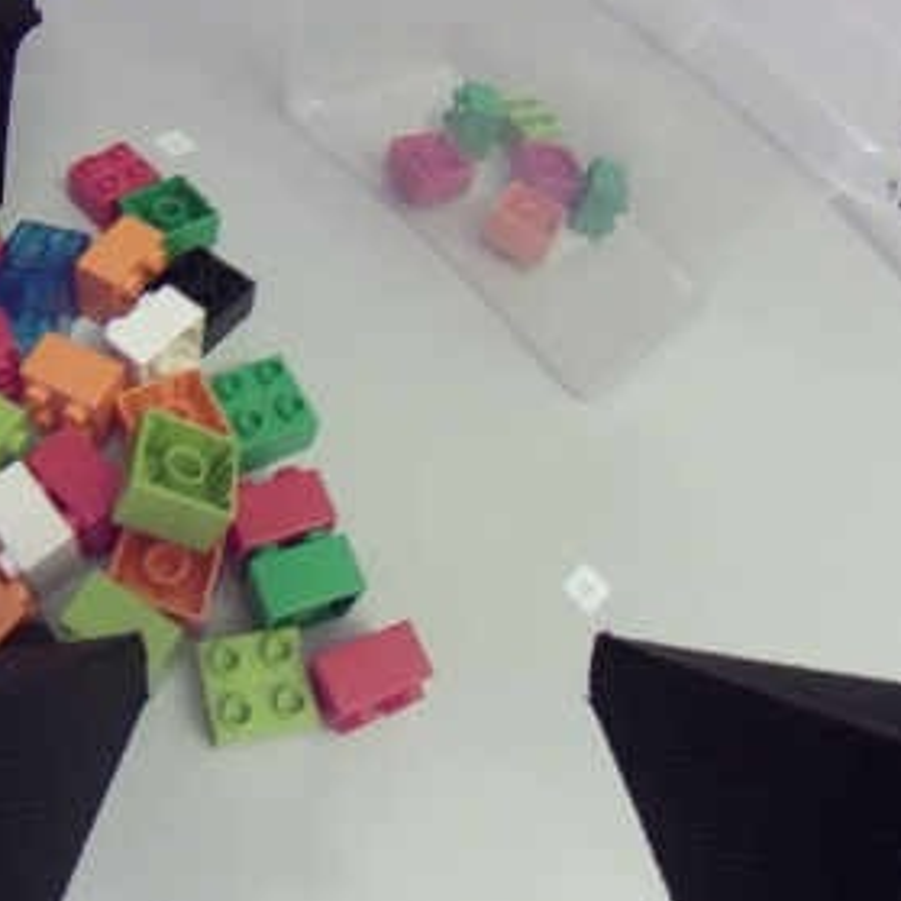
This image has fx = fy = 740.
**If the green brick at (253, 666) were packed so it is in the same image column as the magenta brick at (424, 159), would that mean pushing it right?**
Yes

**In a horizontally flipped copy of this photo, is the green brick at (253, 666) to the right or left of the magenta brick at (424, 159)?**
Right

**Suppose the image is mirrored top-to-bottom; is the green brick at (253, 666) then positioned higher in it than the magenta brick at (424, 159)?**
Yes

